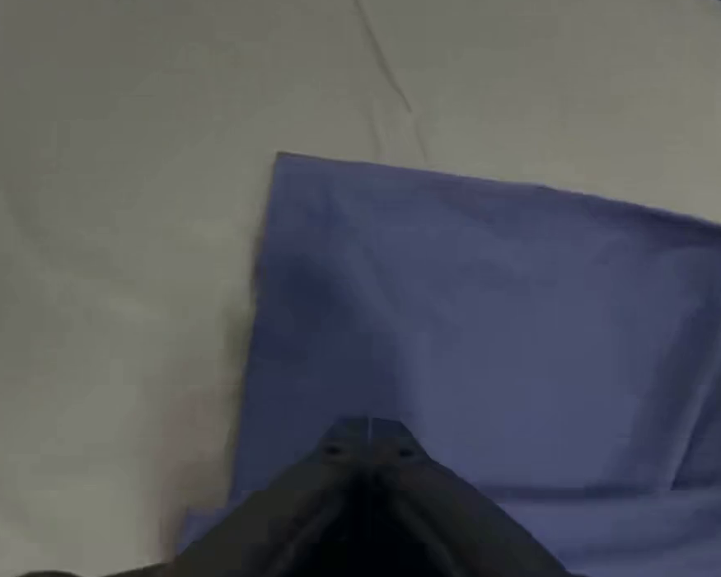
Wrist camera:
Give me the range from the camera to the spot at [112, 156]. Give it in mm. Its depth is about 257 millimetres.
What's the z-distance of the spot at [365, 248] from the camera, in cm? Somewhere near 24.4 centimetres.
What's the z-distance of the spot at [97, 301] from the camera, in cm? It's 21.3 centimetres away.
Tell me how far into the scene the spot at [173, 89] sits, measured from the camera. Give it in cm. That's 29.3 centimetres.
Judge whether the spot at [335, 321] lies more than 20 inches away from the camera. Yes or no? no
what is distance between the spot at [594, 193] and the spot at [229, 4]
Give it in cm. Close to 35.0 centimetres.
